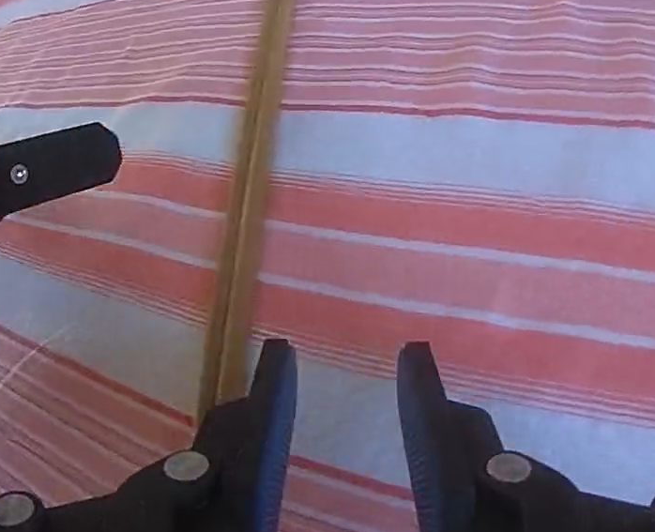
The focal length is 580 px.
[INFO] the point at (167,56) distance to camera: 9.5 in.
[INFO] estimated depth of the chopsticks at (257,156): 7.4 in.
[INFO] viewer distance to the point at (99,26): 11.1 in.
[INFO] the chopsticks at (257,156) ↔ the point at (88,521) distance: 5.4 in.
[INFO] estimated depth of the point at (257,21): 8.9 in.
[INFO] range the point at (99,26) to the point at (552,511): 12.3 in.
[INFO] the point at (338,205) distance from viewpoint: 6.6 in.
